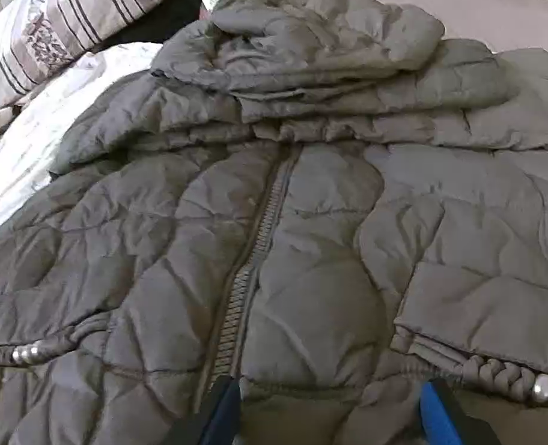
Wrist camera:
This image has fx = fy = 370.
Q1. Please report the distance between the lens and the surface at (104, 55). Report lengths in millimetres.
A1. 651 millimetres

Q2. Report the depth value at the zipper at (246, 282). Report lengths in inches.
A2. 5.6 inches

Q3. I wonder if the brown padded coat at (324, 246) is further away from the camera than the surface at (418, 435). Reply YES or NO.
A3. YES

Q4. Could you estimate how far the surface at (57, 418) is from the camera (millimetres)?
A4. 106 millimetres

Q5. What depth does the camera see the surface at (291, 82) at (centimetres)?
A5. 24.8 centimetres

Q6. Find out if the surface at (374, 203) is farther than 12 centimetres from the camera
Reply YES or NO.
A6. YES

